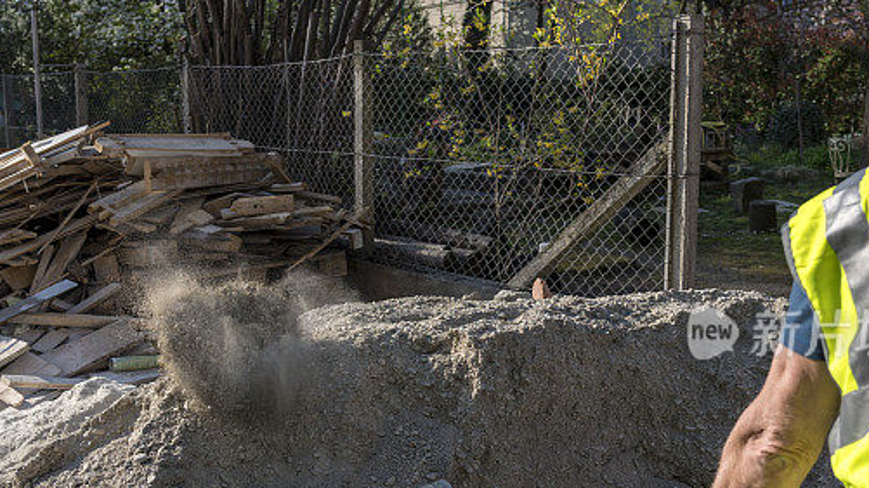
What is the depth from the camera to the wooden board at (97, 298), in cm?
759.0
